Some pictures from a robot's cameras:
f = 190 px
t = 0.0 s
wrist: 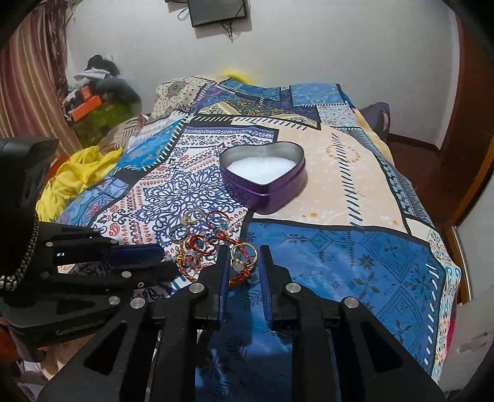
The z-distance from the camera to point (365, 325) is 5 cm.
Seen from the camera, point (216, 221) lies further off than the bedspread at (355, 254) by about 6 cm.
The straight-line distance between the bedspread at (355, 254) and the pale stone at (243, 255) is 9 cm.
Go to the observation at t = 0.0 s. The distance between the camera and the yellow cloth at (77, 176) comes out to 48 cm.
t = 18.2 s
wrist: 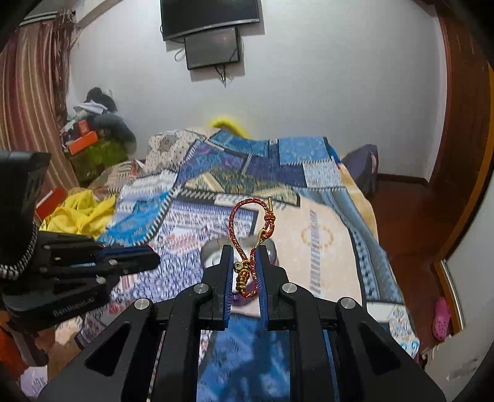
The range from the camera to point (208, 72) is 116 cm.
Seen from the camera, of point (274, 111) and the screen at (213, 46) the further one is point (274, 111).
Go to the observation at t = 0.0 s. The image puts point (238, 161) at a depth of 23 cm.
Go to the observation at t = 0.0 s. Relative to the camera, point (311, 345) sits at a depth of 5 cm.
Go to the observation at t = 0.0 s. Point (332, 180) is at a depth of 21 cm.
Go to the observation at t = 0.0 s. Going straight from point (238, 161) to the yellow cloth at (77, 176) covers 61 cm.
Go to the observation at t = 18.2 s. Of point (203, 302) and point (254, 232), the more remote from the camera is point (254, 232).
